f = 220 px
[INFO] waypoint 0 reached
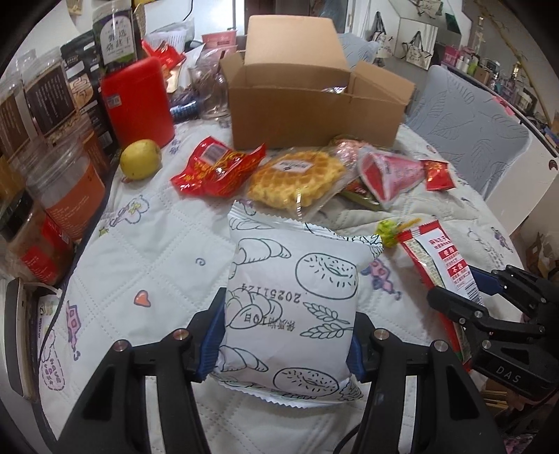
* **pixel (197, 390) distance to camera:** 11 cm
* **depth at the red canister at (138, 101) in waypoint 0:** 20 cm
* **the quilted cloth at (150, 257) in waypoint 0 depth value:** 16 cm
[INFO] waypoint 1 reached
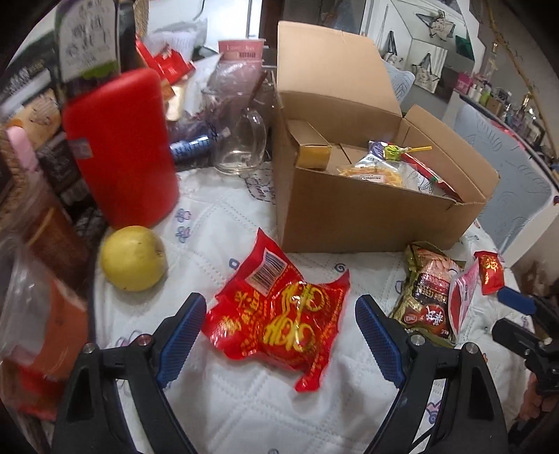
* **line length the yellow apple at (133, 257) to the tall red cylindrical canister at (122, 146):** 9 cm
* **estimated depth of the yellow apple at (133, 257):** 13 cm
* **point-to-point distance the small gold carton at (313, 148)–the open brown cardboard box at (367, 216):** 13 cm
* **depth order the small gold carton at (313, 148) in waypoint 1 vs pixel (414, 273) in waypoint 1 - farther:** The small gold carton at (313, 148) in waypoint 1
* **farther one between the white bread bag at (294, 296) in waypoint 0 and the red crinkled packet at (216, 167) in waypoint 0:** The red crinkled packet
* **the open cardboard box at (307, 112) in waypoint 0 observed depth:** 22 cm
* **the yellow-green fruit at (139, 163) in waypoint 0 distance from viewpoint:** 21 cm
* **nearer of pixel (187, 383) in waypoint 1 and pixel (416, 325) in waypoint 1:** Pixel (187, 383) in waypoint 1
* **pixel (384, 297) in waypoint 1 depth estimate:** 17 cm
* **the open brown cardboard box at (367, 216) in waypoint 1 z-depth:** 15 cm
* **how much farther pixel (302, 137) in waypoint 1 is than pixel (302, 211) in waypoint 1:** 11 cm
